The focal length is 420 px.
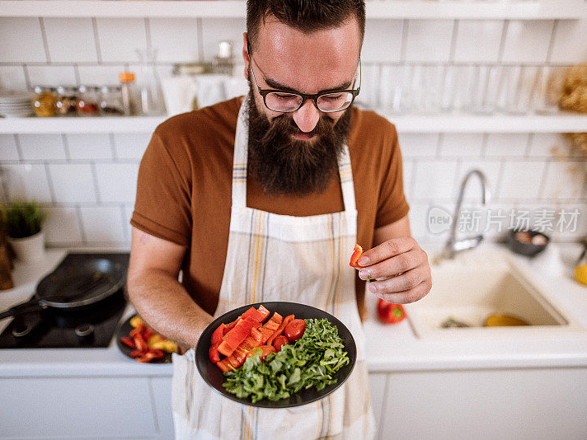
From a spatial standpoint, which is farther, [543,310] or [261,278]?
[543,310]

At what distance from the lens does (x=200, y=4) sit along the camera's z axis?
4.10 feet

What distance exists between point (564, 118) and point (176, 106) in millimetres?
1323

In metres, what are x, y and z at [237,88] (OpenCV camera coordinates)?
(-0.18, -0.42, 1.35)

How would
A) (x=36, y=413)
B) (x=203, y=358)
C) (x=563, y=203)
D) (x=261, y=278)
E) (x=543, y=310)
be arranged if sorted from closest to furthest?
(x=203, y=358)
(x=261, y=278)
(x=36, y=413)
(x=543, y=310)
(x=563, y=203)

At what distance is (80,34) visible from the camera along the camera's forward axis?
1494 mm

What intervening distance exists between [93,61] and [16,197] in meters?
0.66

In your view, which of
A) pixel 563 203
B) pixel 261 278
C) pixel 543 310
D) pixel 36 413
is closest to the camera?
pixel 261 278

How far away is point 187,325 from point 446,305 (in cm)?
121

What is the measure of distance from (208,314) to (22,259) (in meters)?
1.09

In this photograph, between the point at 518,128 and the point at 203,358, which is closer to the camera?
the point at 203,358

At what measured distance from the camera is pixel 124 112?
1.42m

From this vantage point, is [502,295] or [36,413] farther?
[502,295]

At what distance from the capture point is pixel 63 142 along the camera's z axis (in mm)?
1648

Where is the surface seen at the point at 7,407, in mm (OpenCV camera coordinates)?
(-886, 581, 1288)

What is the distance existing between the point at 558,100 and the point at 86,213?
1945mm

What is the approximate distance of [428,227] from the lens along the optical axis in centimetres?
189

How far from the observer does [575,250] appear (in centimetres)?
188

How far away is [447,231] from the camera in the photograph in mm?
1906

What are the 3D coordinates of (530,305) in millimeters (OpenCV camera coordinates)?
(896, 323, 1631)

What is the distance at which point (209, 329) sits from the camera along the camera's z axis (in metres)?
0.80

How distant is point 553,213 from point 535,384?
2.73 ft

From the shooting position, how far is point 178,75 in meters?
1.48
